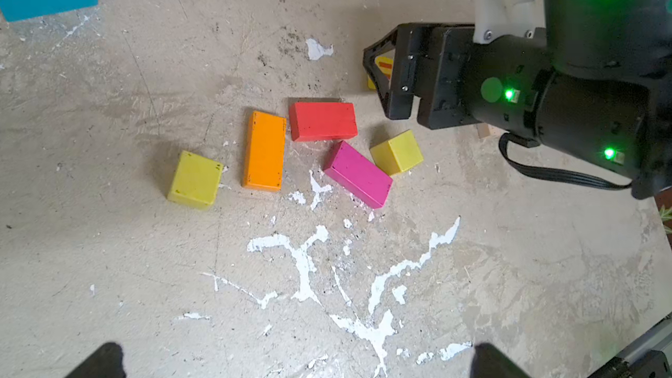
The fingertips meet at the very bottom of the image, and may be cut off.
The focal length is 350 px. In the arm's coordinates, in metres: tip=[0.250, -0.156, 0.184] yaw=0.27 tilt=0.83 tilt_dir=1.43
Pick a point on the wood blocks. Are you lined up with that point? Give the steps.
Wood blocks: at (265, 149)
Where the gripper would land if lowered vertically: (193, 312)
Offset right in the picture: about 0.046 m
Offset up in the picture: about 0.113 m
Picture right, in the arm's axes = (cos(yaw), sin(yaw)) = (cos(0.27), sin(0.27)) = (0.964, 0.267)
Picture up, in the arm's axes = (-sin(yaw), cos(yaw)) = (-0.267, 0.964)
Move = offset right * picture right + offset up * picture up = 0.046 * (0.964, 0.267) + 0.113 * (-0.267, 0.964) = (0.014, 0.121) m
New position = tip + move = (0.250, -0.156) + (0.014, 0.121) = (0.264, -0.035) m
Length of the move = sqrt(0.014^2 + 0.121^2) = 0.122 m
Lined up (within 0.02 m)? 0.122 >= 0.02, so no
